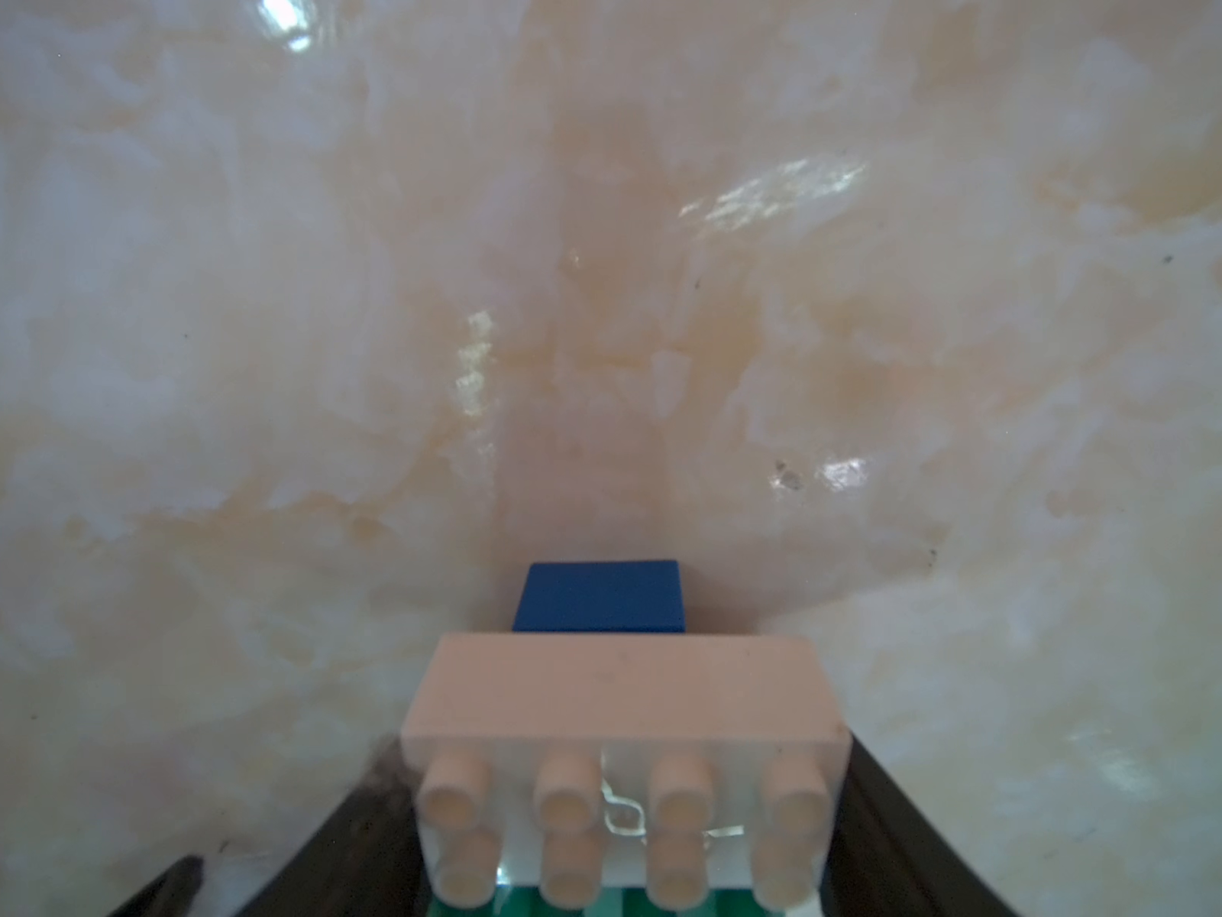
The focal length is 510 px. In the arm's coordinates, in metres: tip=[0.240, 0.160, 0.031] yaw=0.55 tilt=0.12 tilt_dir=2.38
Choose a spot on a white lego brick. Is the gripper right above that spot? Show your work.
White lego brick: pixel (623, 738)
Where the gripper would land: (615, 744)
Gap right in the image ≈ 0.001 m
Gap up in the image ≈ 0.023 m
Image right, in the arm's axes = (cos(yaw), sin(yaw)) = (cos(0.55), sin(0.55)) = (0.853, 0.523)
Image up, in the arm's axes = (-sin(yaw), cos(yaw)) = (-0.523, 0.853)
Move = gap right × image right + gap up × image up = 0.001 × (0.853, 0.523) + 0.023 × (-0.523, 0.853) = (-0.011, 0.020) m
Target = tip + move = (0.240, 0.160) + (-0.011, 0.020) = (0.229, 0.180) m
Length of the move = √((-0.011)² + 0.020²) = 0.023 m
Lined up (within 0.02 m)? 0.023 ≥ 0.02, so no
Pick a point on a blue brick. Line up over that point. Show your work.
Blue brick: pixel (600, 594)
Where the gripper would land: (615, 744)
Gap right in the image ≈ -0.004 m
Gap up in the image ≈ 0.021 m
Image right, in the arm's axes = (cos(yaw), sin(yaw)) = (cos(0.55), sin(0.55)) = (0.853, 0.523)
Image up, in the arm's axes = (-sin(yaw), cos(yaw)) = (-0.523, 0.853)
Move = gap right × image right + gap up × image up = -0.004 × (0.853, 0.523) + 0.021 × (-0.523, 0.853) = (-0.014, 0.016) m
Target = tip + move = (0.240, 0.160) + (-0.014, 0.016) = (0.226, 0.176) m
Length of the move = √((-0.014)² + 0.016²) = 0.021 m
Lined up to begin with (within 0.02 m)? 0.021 ≥ 0.02, so no
